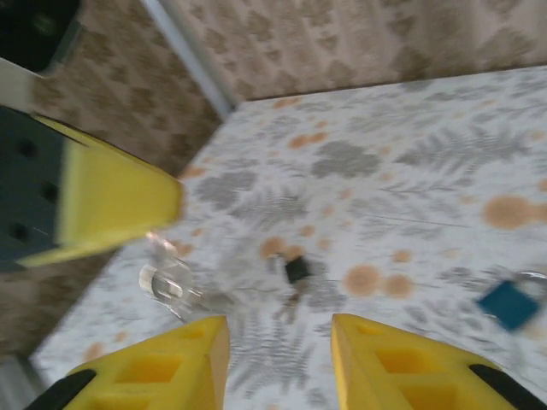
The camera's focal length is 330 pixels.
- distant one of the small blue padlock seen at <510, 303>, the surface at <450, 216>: the surface at <450, 216>
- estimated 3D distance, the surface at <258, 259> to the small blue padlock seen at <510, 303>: 0.303 m
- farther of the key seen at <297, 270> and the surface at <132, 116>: the surface at <132, 116>
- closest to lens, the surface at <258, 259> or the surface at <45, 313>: the surface at <258, 259>
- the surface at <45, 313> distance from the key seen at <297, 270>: 0.560 m
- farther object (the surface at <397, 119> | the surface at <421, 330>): the surface at <397, 119>
